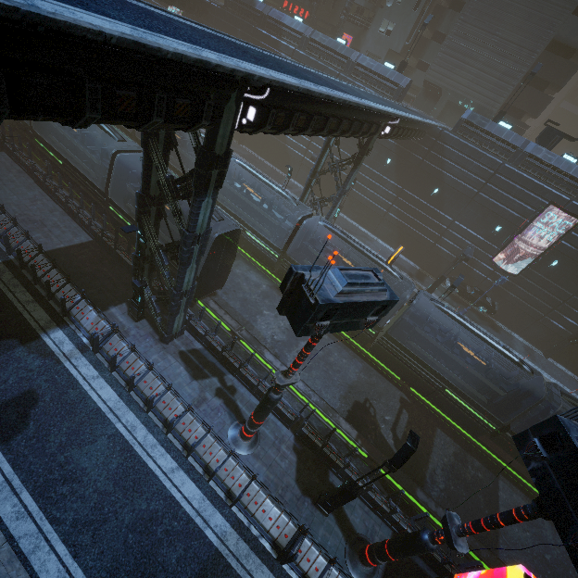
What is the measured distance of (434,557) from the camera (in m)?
11.7

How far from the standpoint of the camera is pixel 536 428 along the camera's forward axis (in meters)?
6.93

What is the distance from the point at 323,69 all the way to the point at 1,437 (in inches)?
1468

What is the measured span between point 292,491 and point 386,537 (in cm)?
434

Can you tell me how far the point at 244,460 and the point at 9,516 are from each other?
7.28 m

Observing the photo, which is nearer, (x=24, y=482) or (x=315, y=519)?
(x=24, y=482)

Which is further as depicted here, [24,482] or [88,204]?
[88,204]

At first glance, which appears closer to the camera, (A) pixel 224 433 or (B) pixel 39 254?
(A) pixel 224 433

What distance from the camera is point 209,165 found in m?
9.02

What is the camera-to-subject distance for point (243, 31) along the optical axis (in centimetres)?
3399

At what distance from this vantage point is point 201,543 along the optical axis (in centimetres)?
991

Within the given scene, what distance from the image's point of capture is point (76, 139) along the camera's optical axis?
18.5 metres

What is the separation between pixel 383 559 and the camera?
10294mm

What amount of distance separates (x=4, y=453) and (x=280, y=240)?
18105 mm

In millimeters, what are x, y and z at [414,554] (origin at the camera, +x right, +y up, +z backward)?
(3881, -8203, -9268)

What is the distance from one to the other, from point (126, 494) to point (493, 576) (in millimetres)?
16422

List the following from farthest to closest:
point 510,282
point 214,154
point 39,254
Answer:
1. point 510,282
2. point 39,254
3. point 214,154

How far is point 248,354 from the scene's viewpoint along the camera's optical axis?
1722 centimetres

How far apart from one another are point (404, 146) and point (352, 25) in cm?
2237

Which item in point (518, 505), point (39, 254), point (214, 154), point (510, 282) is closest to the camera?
point (214, 154)

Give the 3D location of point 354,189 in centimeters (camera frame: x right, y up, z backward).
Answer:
(743, 1138, -3377)

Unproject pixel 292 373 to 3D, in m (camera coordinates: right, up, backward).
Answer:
(0.10, -2.69, -9.46)

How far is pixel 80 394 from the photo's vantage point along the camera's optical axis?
38.0 feet
